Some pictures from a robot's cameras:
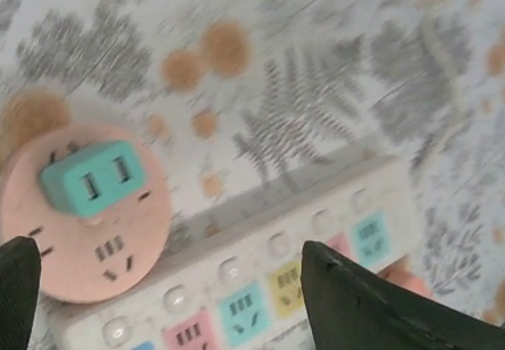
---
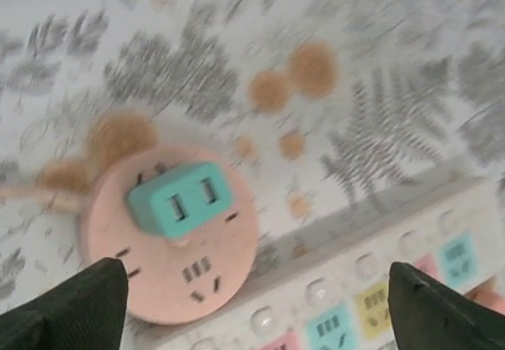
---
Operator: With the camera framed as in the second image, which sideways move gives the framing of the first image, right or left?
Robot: right
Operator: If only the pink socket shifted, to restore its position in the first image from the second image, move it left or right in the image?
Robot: left
